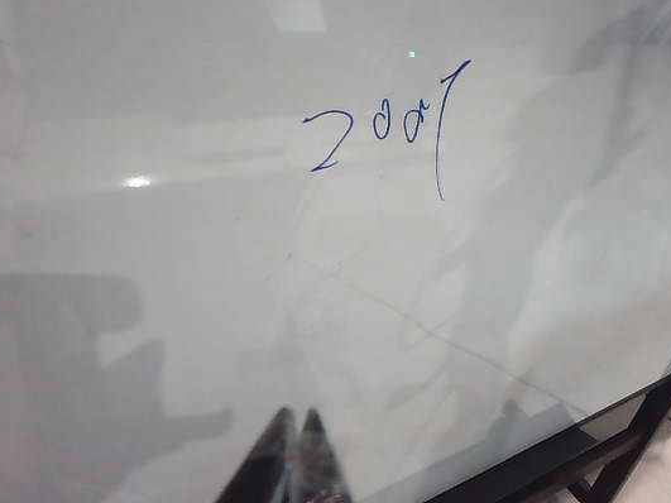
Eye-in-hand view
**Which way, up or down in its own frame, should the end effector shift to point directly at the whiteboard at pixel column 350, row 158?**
down

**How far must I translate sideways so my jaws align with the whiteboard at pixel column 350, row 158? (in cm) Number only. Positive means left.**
-0.5

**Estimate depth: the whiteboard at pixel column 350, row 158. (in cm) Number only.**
29.1

